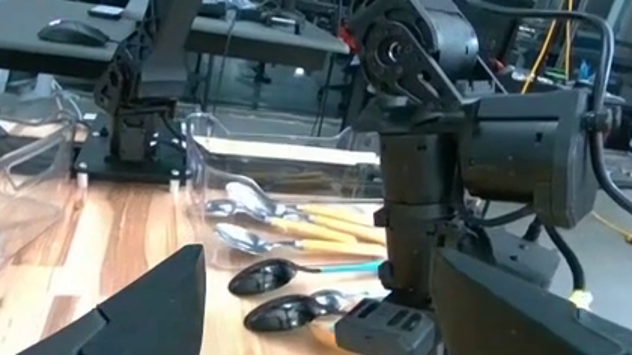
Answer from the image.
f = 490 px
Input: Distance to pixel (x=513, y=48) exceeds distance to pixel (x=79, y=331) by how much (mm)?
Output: Approximately 2364mm.
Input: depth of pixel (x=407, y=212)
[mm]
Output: Approximately 334mm.
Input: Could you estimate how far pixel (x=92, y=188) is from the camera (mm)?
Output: Approximately 560mm.
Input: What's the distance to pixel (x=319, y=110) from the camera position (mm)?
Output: Approximately 3627mm.
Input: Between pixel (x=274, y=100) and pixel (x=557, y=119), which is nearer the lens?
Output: Pixel (x=557, y=119).
